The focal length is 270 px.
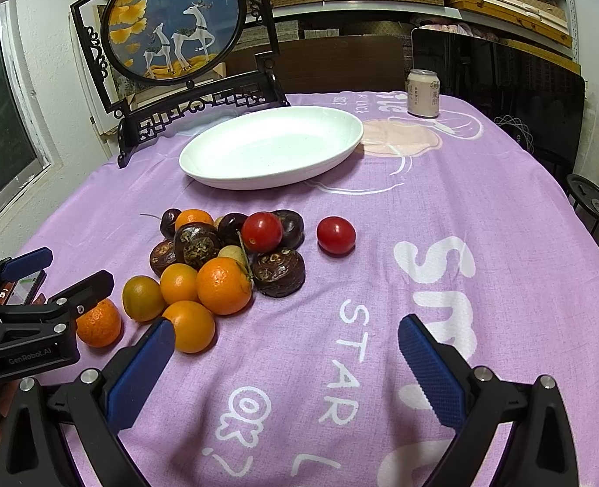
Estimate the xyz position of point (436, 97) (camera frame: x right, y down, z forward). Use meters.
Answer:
(0.262, -0.274, 0.408)

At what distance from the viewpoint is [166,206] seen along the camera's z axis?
309mm

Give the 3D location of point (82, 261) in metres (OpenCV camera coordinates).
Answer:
(-0.271, 0.023, 0.257)

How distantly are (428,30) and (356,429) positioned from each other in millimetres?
1225

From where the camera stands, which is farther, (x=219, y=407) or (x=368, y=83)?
(x=368, y=83)

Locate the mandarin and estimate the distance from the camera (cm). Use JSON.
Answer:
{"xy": [98, 322], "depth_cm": 16.0}

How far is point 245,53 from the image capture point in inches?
39.97

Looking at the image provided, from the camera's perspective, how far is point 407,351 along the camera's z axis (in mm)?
101

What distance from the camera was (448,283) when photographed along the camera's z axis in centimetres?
18.0

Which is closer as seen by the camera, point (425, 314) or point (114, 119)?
point (425, 314)

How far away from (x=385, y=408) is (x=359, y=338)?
0.050 metres

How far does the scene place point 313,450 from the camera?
4.51 inches

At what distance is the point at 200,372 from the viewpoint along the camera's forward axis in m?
0.156

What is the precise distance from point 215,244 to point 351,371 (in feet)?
0.462

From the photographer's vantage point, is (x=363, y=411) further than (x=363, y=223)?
No

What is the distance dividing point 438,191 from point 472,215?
0.158ft

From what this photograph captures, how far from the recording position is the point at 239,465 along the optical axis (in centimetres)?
10.9

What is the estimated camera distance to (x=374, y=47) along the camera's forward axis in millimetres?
889
